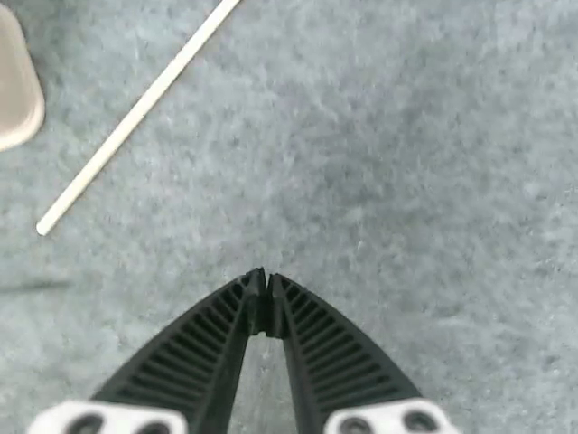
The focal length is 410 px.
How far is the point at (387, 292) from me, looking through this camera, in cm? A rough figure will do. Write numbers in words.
Twenty centimetres.
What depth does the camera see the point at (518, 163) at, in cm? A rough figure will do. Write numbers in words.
Twenty-one centimetres.
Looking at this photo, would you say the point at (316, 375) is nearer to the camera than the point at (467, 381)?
Yes.
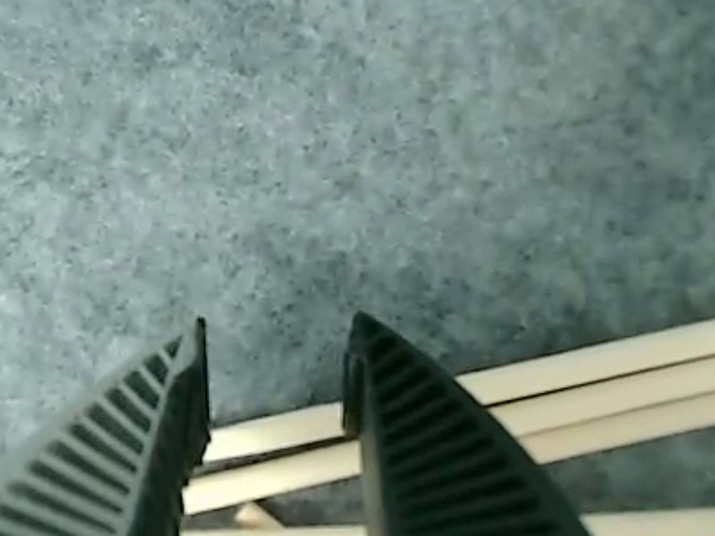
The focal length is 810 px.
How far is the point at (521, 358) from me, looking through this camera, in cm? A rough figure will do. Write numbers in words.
Fifteen centimetres.
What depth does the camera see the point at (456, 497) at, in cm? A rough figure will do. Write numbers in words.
Nine centimetres.
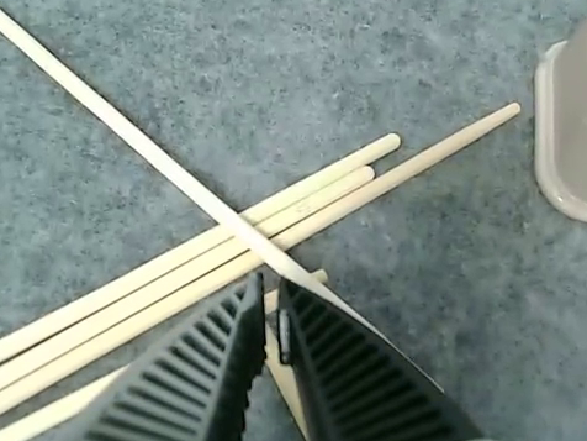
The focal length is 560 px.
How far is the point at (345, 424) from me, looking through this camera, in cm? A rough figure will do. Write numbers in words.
Nine centimetres.
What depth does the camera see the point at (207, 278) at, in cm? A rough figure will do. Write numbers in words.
Seventeen centimetres.
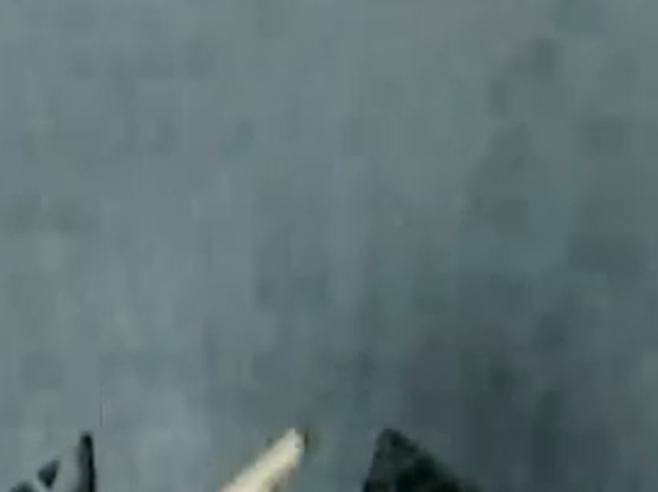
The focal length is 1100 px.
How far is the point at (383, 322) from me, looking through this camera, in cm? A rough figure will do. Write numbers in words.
Twenty-eight centimetres.
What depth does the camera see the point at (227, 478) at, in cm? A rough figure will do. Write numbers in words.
Twenty-six centimetres.
